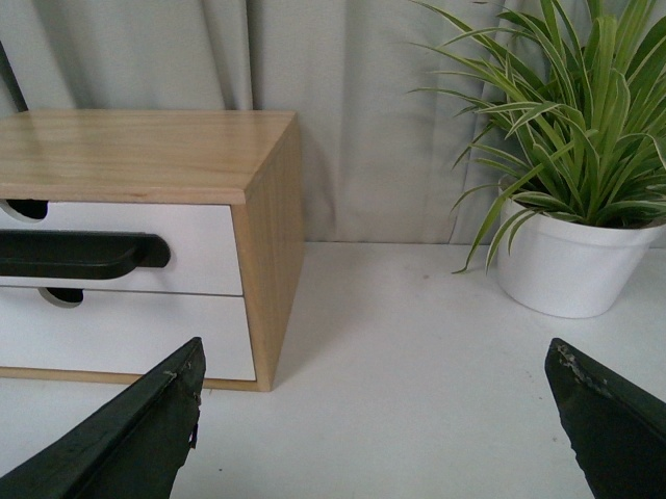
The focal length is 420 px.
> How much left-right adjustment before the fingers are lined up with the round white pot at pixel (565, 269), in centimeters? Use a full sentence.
Centering the tool tip on the round white pot at pixel (565, 269) calls for a sideways translation of 24.8 centimeters to the right.
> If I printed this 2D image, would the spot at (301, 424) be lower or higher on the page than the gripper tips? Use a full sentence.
The spot at (301, 424) is lower in the 2D image.
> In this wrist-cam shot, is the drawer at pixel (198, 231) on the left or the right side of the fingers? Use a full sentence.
In this image, the drawer at pixel (198, 231) sits on the gripper's left.
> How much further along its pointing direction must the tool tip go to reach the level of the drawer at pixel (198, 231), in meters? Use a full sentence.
Along where the gripper points, the separation between its tips and the drawer at pixel (198, 231) is 0.195 meters.
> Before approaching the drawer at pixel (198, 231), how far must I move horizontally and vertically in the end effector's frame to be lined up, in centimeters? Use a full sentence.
The gripper should go 10.8 centimeters to the left and 6.8 centimeters down.
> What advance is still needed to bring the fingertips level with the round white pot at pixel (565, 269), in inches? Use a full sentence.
The gripper's remaining advance to be level with the round white pot at pixel (565, 269) is 12.3 inches.
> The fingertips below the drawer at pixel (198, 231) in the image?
Yes.
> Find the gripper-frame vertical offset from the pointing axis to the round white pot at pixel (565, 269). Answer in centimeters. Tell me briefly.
Go 17.4 centimeters down.
